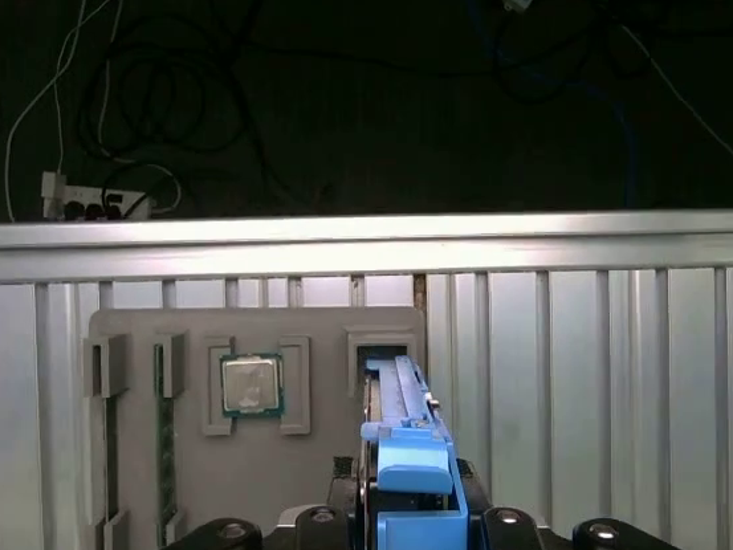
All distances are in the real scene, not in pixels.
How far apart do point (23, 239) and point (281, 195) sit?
84.1cm

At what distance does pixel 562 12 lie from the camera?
1153 mm

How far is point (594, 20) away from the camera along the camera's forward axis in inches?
45.45

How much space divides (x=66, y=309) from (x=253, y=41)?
3.215 feet

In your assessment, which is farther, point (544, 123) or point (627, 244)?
point (544, 123)

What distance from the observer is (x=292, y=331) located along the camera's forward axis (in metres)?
0.323

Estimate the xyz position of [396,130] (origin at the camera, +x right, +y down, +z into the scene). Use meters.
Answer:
(0.067, -0.318, 1.156)

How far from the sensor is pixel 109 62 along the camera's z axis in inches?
45.70

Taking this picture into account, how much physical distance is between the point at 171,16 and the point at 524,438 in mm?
1186

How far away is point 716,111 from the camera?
3.819ft

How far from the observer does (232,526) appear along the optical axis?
0.346 ft

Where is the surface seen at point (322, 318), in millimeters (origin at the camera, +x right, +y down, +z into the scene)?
(-27, 27, 327)

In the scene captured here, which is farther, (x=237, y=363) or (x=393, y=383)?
(x=237, y=363)

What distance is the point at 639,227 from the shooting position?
0.336 meters

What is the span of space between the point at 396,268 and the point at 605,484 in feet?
0.647

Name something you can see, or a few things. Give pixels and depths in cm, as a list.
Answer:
- disk (414, 484): 12.1 cm
- memory stick (165, 444): 31.4 cm
- grey holder plate (138, 484): 32.2 cm
- processor chip (252, 385): 31.3 cm

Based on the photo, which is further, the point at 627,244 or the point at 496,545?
the point at 627,244

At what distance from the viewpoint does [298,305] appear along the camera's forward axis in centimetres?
33.3
